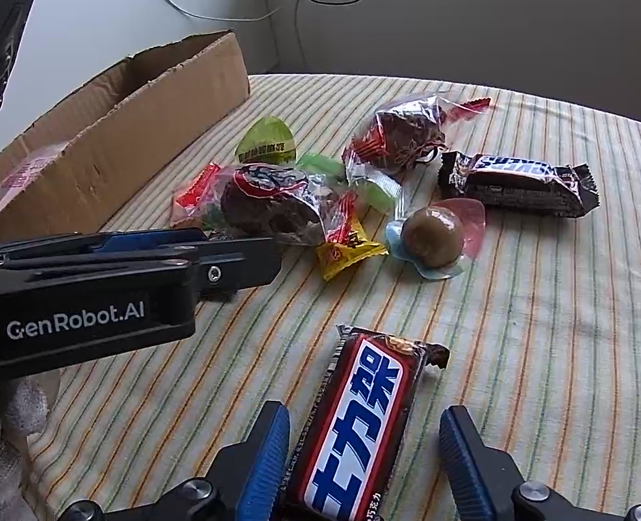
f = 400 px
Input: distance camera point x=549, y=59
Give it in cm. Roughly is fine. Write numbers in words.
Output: Fifty-two centimetres.
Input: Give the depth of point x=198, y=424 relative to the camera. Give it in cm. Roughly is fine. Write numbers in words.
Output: Thirteen centimetres.
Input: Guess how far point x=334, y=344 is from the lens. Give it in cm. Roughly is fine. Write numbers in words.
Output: Fifteen centimetres.
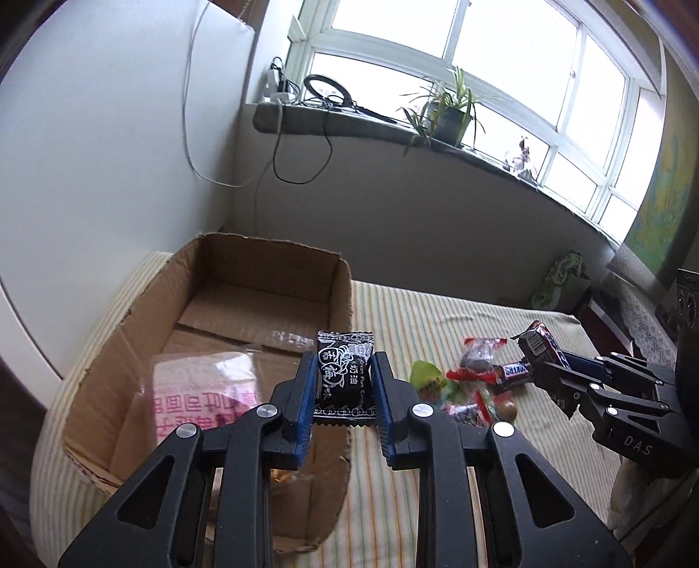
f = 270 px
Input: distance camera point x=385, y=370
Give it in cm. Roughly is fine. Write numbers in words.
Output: Eleven centimetres.
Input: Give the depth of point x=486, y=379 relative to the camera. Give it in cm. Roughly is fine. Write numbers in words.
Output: Twenty-three centimetres.
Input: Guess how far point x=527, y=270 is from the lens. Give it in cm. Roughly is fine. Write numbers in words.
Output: Eighty centimetres.
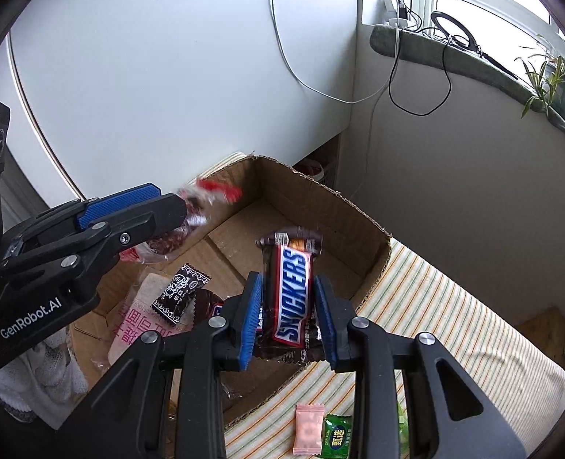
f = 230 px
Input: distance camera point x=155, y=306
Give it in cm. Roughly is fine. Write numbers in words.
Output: Fifteen centimetres.
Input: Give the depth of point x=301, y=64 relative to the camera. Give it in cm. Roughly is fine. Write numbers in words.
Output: Thirty-three centimetres.
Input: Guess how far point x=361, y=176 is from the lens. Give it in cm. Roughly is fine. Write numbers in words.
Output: Sixty-five centimetres.
